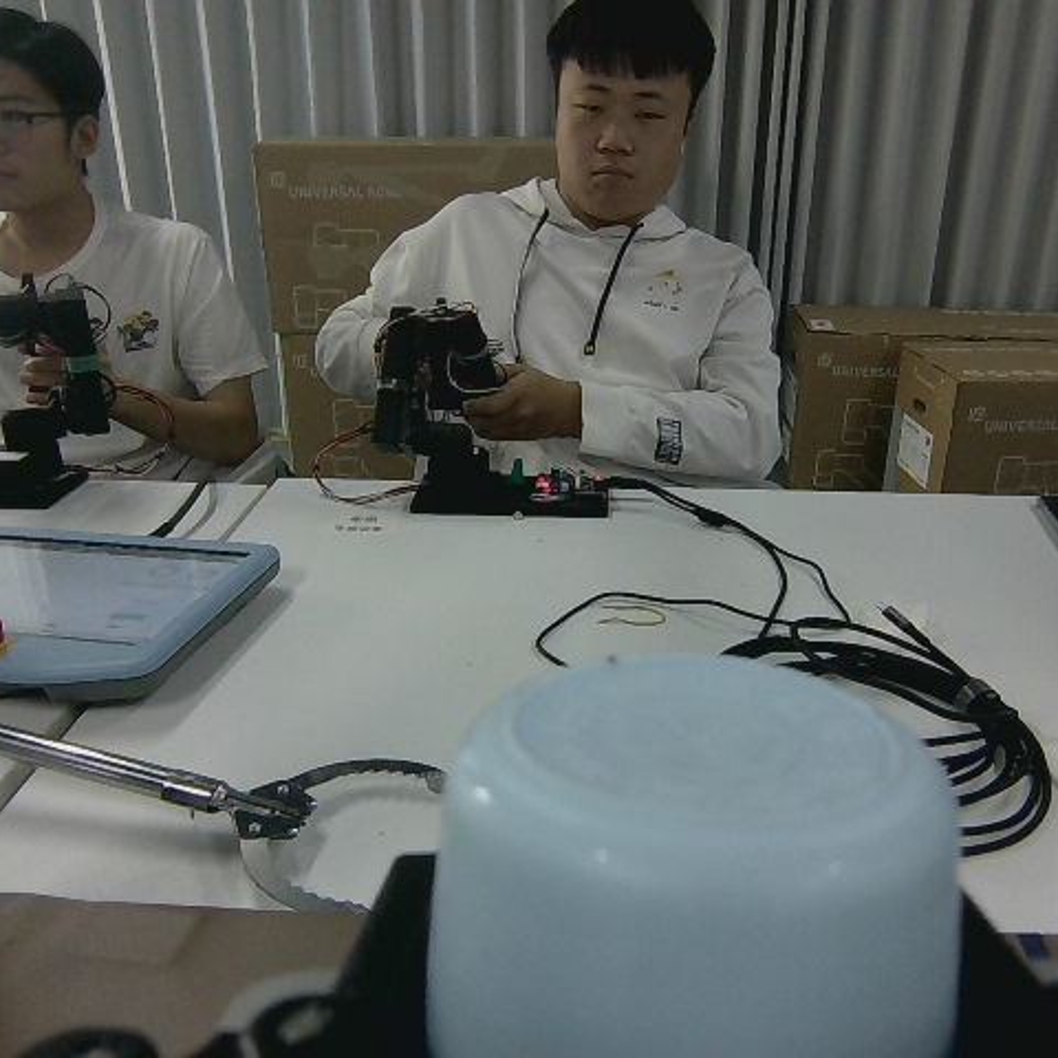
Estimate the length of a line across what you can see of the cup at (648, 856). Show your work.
Physical size ≈ 5.7 cm
Edges: (437, 856), (957, 856)
Size in pixels = 957 − 437 = 520 px
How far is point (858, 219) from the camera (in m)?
3.121
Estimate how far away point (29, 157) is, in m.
1.251
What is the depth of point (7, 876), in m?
0.554
